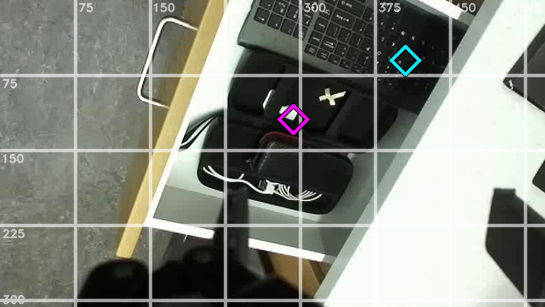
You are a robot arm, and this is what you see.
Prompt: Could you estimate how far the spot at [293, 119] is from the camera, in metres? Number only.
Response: 0.643

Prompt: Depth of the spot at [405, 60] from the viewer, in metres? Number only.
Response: 0.637

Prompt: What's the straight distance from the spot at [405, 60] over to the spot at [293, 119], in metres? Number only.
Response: 0.177

